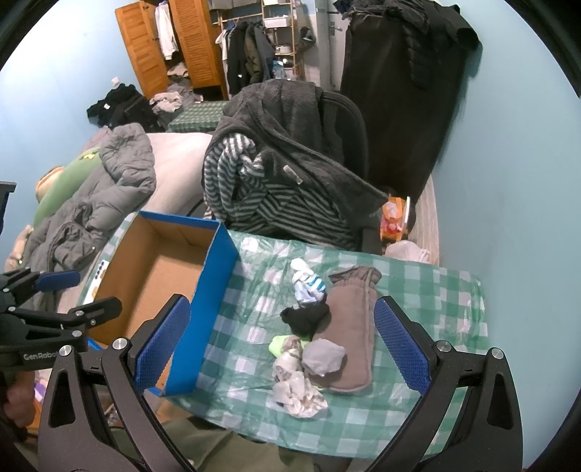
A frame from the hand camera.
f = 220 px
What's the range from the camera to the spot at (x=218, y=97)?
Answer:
2076 millimeters.
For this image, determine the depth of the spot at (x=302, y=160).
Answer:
529 millimeters.
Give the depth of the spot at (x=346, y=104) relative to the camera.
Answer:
458 millimeters.
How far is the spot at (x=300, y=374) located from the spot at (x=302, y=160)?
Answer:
459 millimeters.
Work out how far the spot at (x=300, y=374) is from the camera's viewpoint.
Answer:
278 millimeters.
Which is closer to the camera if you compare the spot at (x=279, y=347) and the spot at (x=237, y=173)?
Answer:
The spot at (x=279, y=347).
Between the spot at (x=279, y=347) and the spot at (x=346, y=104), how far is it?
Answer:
542 millimeters.
